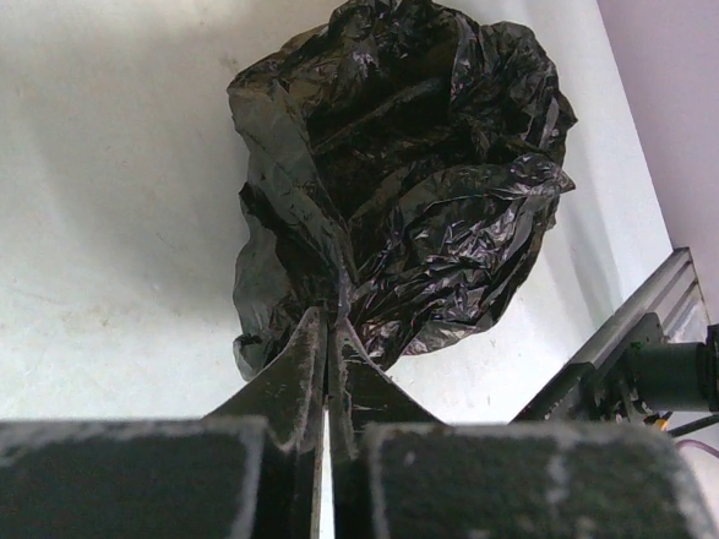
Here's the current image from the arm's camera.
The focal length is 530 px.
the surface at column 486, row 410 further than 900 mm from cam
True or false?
False
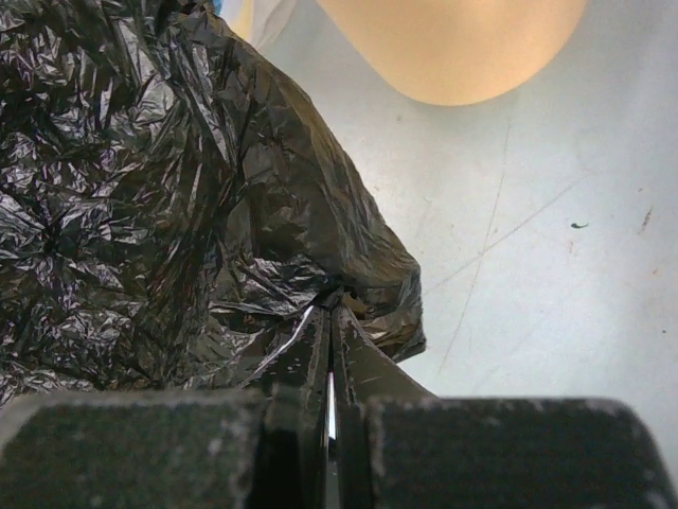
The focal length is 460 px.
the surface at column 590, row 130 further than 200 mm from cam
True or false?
True
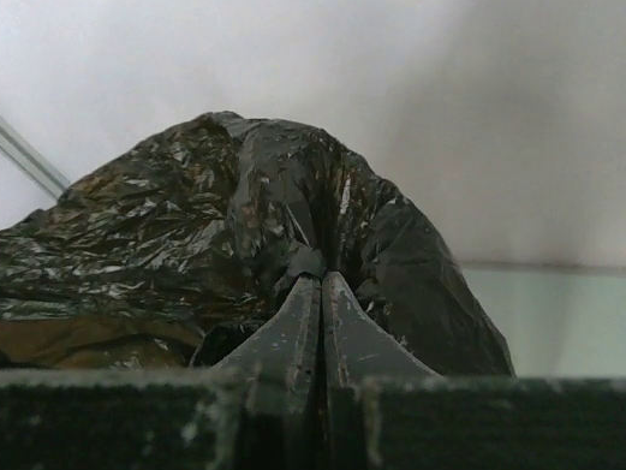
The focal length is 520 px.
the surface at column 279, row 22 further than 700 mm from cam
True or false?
False
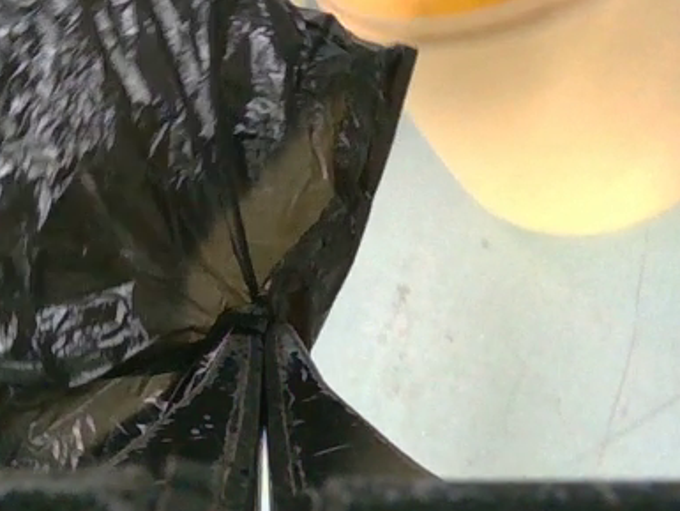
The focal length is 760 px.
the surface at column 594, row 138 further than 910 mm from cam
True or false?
False
